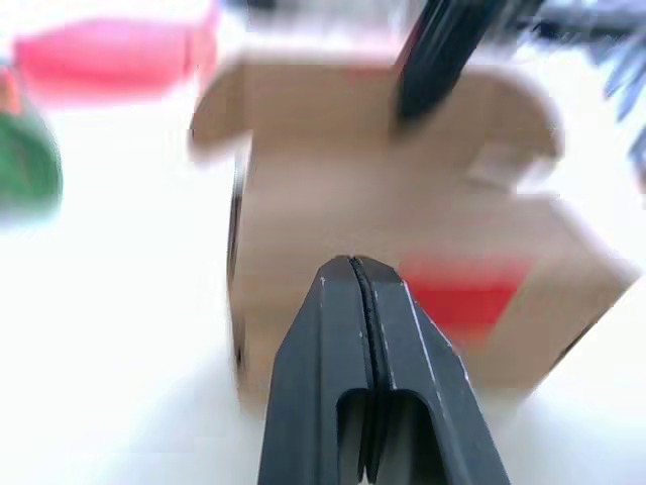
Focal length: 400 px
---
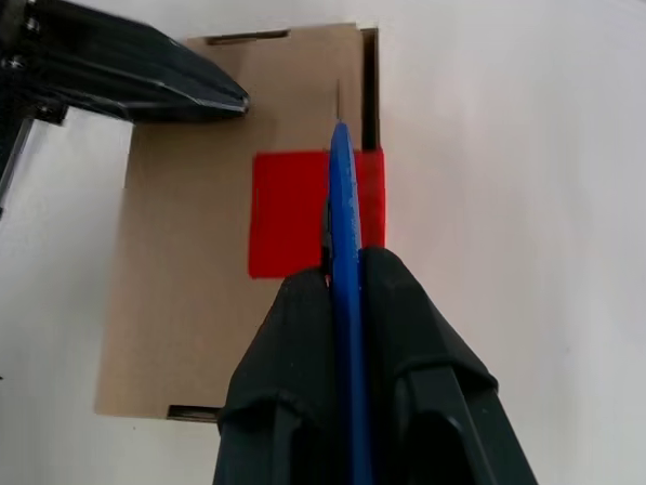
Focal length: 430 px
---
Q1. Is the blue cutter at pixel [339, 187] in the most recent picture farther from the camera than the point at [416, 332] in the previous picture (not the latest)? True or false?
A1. true

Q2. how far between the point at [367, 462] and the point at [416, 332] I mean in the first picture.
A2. 0.022 meters

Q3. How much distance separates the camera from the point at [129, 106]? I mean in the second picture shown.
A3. 0.134 meters

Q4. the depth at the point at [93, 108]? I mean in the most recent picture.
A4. 0.139 meters

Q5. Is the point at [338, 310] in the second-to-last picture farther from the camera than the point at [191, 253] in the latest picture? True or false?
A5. false

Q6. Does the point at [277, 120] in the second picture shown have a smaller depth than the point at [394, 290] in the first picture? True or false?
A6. false

